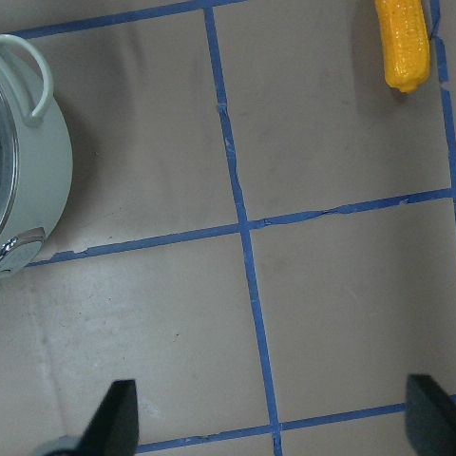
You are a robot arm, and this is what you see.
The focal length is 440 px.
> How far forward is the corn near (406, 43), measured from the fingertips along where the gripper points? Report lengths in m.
0.283
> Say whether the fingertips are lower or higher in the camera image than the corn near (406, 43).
lower
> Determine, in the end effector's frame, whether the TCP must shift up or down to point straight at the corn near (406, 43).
up
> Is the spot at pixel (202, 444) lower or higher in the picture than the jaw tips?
lower
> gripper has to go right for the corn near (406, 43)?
yep
